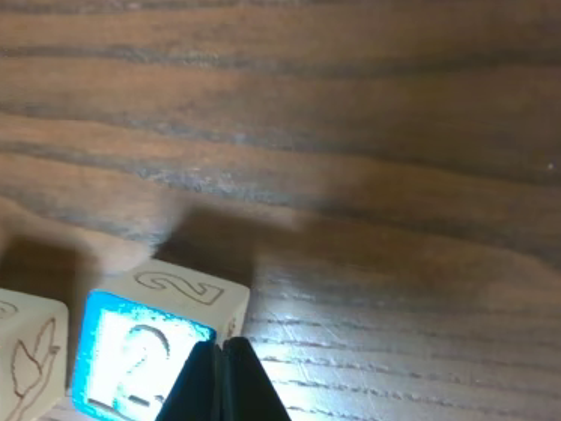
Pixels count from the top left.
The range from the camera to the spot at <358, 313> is 4.8 in.
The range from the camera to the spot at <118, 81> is 5.0 in.
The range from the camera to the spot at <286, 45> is 4.6 in.
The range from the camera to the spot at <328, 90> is 4.6 in.
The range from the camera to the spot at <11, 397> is 4.5 in.
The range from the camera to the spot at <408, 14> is 4.4 in.
